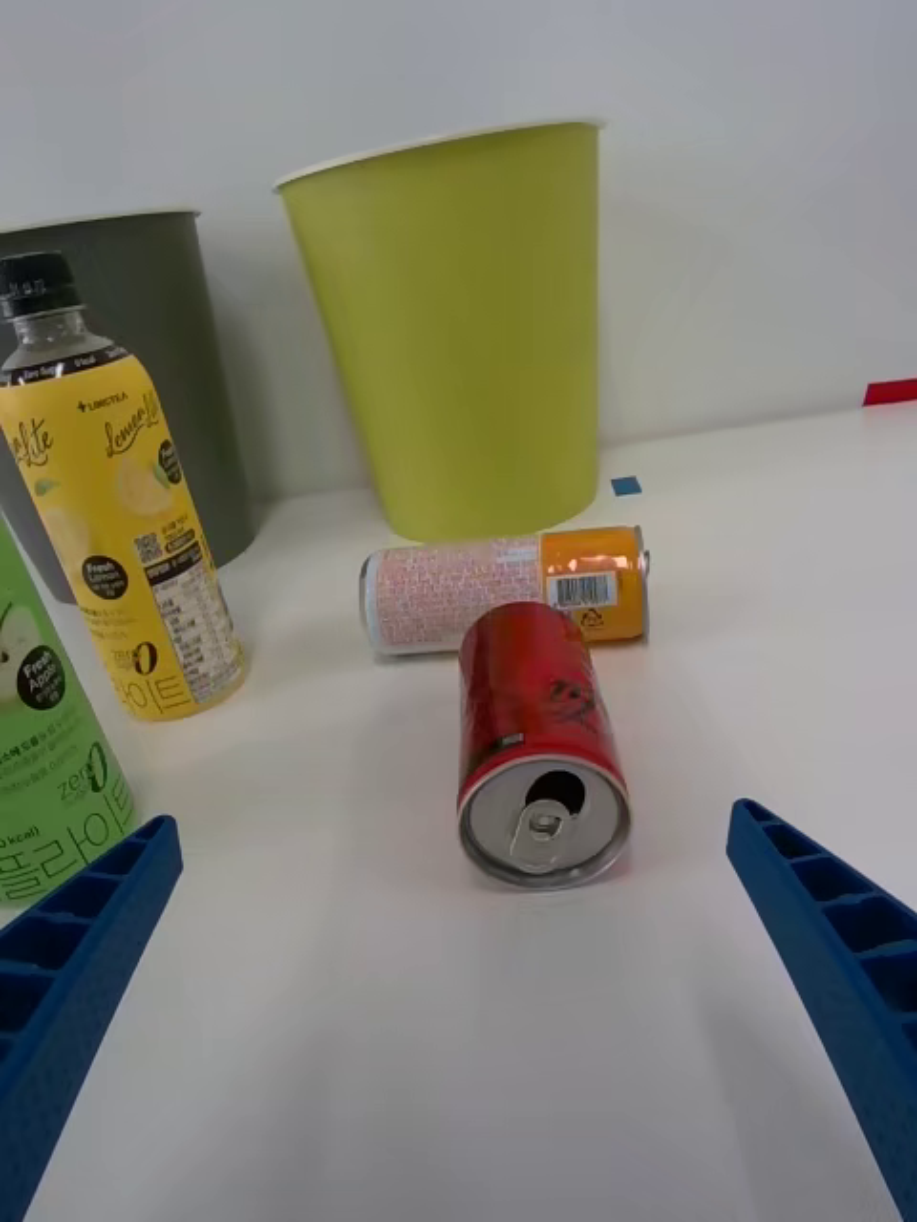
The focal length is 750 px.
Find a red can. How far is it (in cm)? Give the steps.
Location: (543, 778)
Edges: (463, 744), (614, 744)
Size in the image = 614 - 463 = 151 px
Real size ≈ 4.7 cm
Distance from the camera = focal length · real size / size in the image = 750 · 4.7 / 151 = 23.3 cm
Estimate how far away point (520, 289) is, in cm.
42.9
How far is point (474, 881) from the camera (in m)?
0.244
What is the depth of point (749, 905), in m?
0.218
